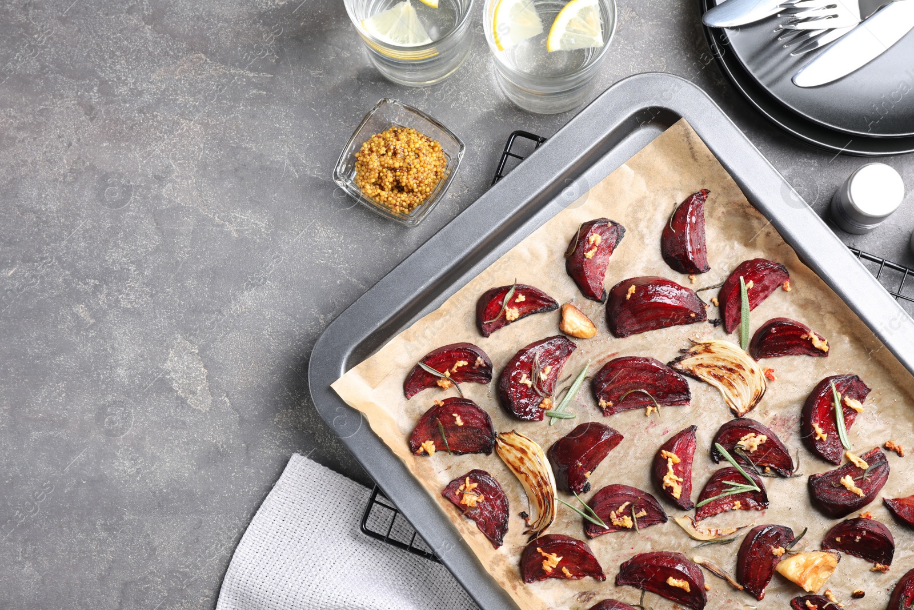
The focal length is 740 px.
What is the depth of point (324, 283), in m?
0.565
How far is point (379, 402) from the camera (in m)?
0.493
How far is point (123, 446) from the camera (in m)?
0.575
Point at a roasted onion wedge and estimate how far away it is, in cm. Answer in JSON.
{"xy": [530, 475], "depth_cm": 48.8}
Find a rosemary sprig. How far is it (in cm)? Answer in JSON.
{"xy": [840, 417], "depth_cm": 47.9}
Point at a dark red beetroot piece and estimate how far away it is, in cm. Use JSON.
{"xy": [651, 306], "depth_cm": 48.9}
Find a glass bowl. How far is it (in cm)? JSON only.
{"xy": [400, 120], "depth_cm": 55.5}
